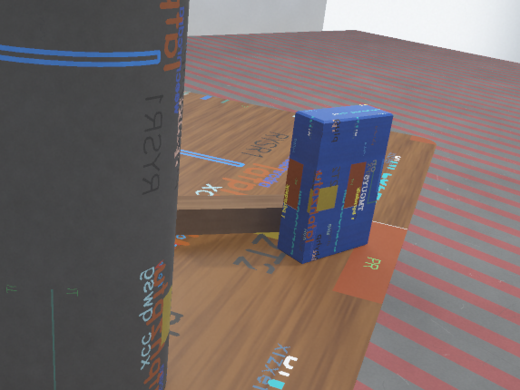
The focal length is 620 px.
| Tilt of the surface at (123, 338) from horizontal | 90° |
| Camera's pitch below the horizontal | 22° |
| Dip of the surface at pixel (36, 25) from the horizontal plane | 90° |
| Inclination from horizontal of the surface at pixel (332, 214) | 90° |
